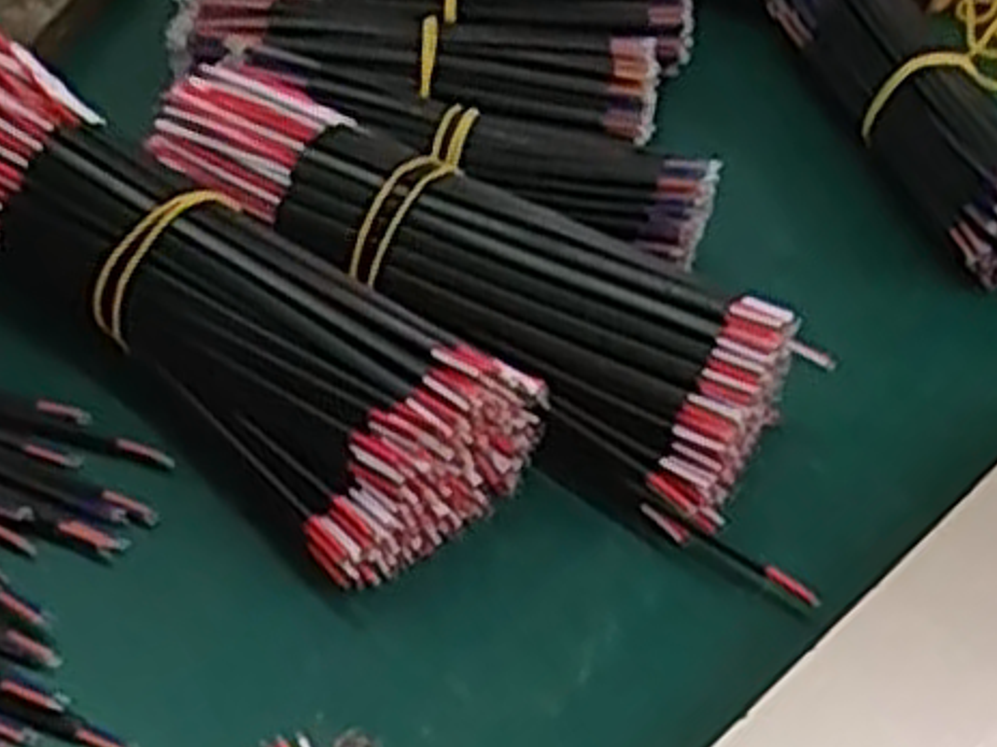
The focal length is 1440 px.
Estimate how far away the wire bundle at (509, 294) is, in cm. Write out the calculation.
Edges: (152, 122), (759, 445)
Real size ≈ 17.9 cm
Size in pixels = √((759 − 152)² + (445 − 122)²) = 688 px
Depth = focal length × real size / size in pixels = 1440 × 17.9 / 688 = 37.5 cm
